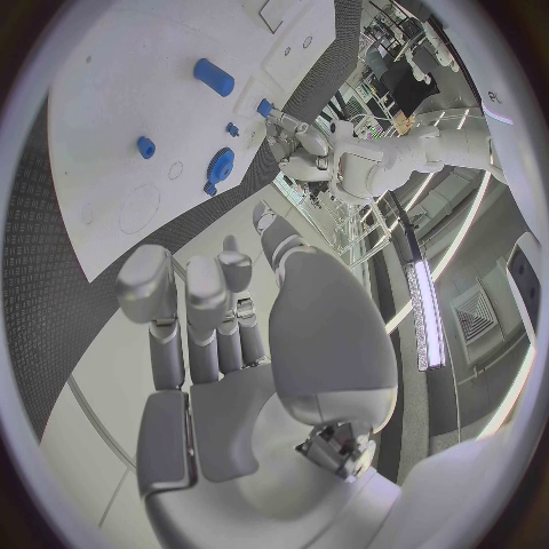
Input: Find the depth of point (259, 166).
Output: 45.0 centimetres
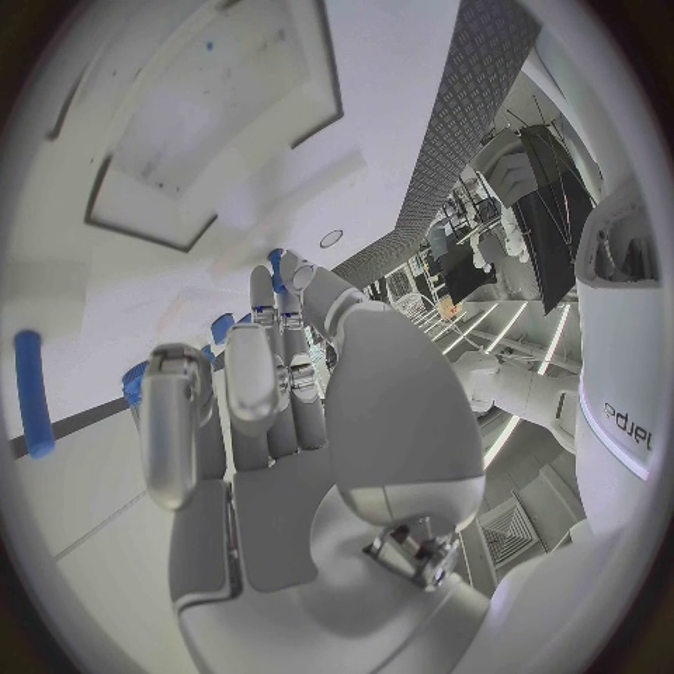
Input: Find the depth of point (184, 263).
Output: 8.0 centimetres
